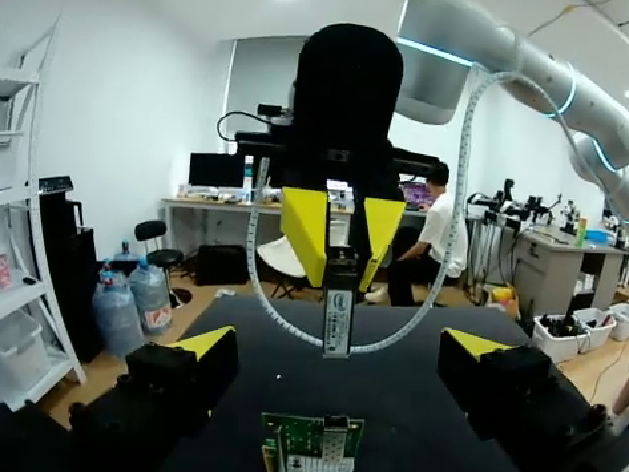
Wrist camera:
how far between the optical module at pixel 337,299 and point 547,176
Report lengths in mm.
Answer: approx. 3560 millimetres
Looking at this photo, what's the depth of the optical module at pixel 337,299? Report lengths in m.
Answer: approx. 0.132 metres
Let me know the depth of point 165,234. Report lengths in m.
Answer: approx. 2.498 metres
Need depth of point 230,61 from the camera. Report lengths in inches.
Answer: approx. 110.2 inches
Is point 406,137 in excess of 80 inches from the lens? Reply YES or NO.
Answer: YES
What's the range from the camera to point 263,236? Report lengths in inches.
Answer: approx. 119.3 inches
